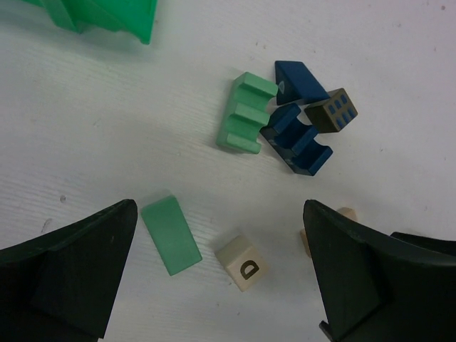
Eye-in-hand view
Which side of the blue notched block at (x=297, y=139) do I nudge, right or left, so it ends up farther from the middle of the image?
Left
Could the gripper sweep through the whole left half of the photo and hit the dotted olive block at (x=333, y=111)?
No
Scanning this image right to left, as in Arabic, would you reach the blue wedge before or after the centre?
Before
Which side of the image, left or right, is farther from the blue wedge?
Left
